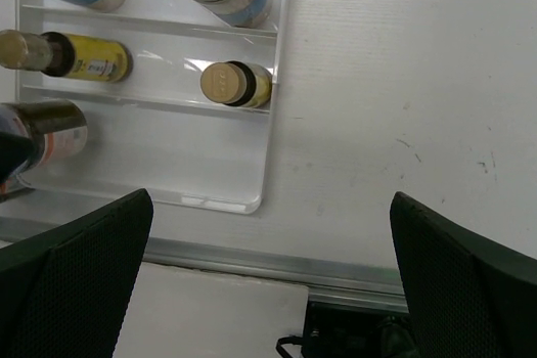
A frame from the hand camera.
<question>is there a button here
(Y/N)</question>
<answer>N.</answer>
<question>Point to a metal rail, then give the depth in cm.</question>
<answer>(266,258), 45.9 centimeters</answer>
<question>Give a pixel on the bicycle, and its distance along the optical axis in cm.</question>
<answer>No bicycle in this image.</answer>
